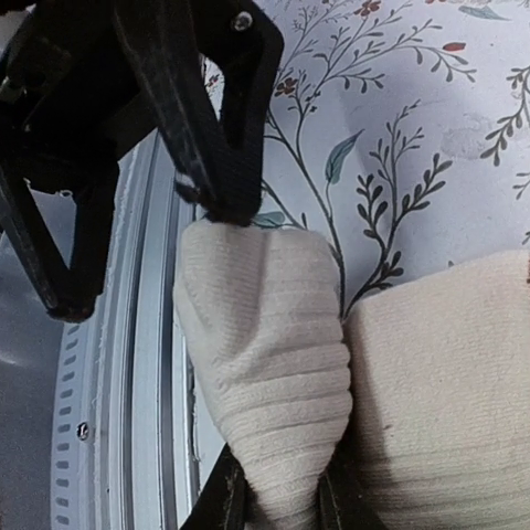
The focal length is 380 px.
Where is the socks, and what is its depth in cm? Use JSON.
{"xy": [276, 332], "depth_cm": 8.1}
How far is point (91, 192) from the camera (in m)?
0.131
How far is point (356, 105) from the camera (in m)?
0.160
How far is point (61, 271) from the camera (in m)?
0.102
